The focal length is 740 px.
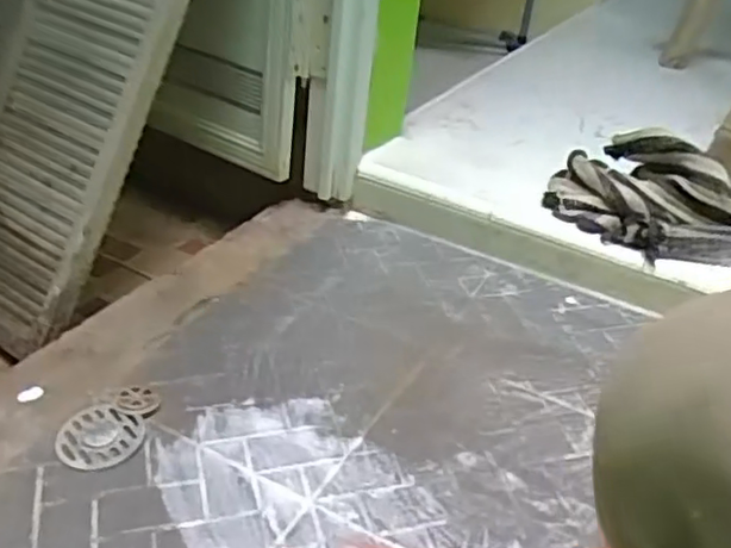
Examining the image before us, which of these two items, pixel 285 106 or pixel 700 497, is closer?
pixel 700 497

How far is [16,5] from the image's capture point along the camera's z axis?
0.904 metres

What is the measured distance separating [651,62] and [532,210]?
2.930 ft

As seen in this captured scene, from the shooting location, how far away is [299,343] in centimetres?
80.8

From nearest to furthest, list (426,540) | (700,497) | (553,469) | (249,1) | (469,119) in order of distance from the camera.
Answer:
(700,497)
(426,540)
(553,469)
(249,1)
(469,119)

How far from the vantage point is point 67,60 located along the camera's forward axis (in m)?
0.893

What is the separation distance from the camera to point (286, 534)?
1.967ft

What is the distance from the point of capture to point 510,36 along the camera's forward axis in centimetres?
221.2

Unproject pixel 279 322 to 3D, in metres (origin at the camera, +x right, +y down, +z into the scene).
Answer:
(-0.098, 0.054, 0.830)

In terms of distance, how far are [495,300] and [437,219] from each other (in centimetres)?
15.9

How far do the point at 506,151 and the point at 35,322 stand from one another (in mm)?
715

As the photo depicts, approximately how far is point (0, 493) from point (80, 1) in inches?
23.38

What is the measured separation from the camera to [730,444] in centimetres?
19.1

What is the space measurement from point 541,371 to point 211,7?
65.0 centimetres

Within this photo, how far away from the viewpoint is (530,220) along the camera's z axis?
0.958m

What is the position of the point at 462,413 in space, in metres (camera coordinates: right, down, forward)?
(0.097, 0.140, 0.738)

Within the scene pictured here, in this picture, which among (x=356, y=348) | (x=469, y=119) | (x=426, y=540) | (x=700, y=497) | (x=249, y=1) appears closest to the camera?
(x=700, y=497)

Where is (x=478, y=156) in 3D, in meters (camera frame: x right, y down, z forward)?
(0.170, -0.177, 1.111)

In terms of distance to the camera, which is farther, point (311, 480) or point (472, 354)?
point (472, 354)

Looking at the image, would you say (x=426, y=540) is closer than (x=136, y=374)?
Yes

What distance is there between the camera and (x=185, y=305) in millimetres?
843

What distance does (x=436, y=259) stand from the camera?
97.9 cm

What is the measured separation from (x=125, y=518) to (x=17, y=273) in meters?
0.428
